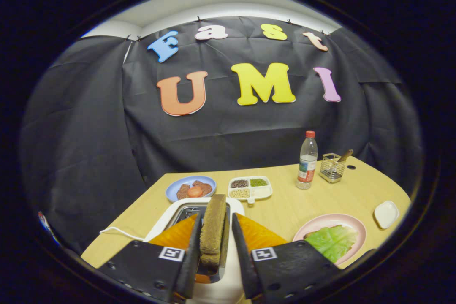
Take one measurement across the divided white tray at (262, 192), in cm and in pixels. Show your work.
Real span ≈ 16.3 cm
Edges: (227, 191), (272, 188)
Span in the image = √((272 - 227)² + (191 - 188)²) = 45 px
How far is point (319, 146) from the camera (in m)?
0.739
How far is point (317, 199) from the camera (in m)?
0.343
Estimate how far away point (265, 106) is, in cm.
71.2
